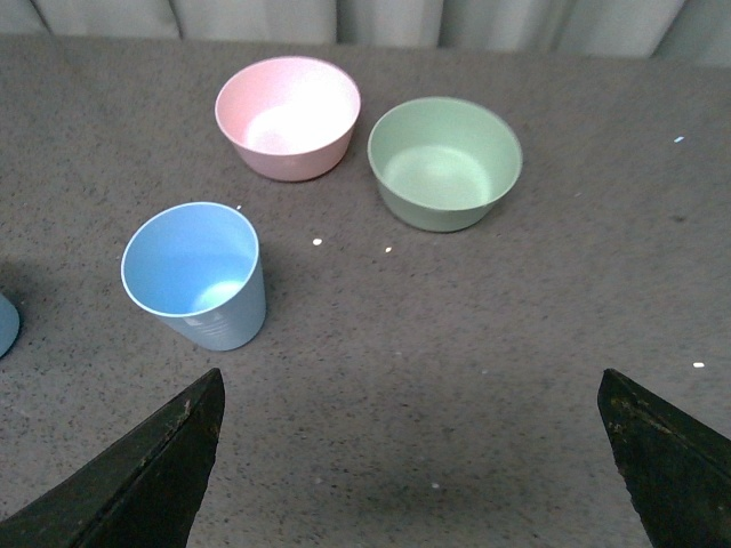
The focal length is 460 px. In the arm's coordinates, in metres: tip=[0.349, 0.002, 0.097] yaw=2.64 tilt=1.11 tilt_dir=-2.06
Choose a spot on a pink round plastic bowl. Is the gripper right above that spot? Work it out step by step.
Pink round plastic bowl: at (288, 111)
Spot straight below the gripper: (382, 505)
Error right in the picture ~ -0.088 m
Error up in the picture ~ 0.328 m
Picture right, in the arm's axes = (cos(yaw), sin(yaw)) = (cos(2.64), sin(2.64)) = (-0.877, 0.481)
Picture up, in the arm's axes = (-sin(yaw), cos(yaw)) = (-0.481, -0.877)
Move = error right * picture right + error up * picture up = -0.088 * (-0.877, 0.481) + 0.328 * (-0.481, -0.877) = (-0.081, -0.330) m
New position = tip + move = (0.349, 0.002) + (-0.081, -0.330) = (0.268, -0.328) m
Distance to move = sqrt((-0.081)**2 + (-0.330)**2) = 0.340 m
Lined up (within 0.02 m)? 0.340 >= 0.02, so no
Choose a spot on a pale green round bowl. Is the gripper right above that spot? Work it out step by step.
Pale green round bowl: at (446, 156)
Spot straight below the gripper: (382, 505)
Error right in the picture ~ 0.057 m
Error up in the picture ~ 0.275 m
Picture right, in the arm's axes = (cos(yaw), sin(yaw)) = (cos(2.64), sin(2.64)) = (-0.877, 0.481)
Picture up, in the arm's axes = (-sin(yaw), cos(yaw)) = (-0.481, -0.877)
Move = error right * picture right + error up * picture up = 0.057 * (-0.877, 0.481) + 0.275 * (-0.481, -0.877) = (-0.182, -0.214) m
New position = tip + move = (0.349, 0.002) + (-0.182, -0.214) = (0.167, -0.212) m
Distance to move = sqrt((-0.182)**2 + (-0.214)**2) = 0.281 m
Lined up (within 0.02 m)? 0.281 >= 0.02, so no
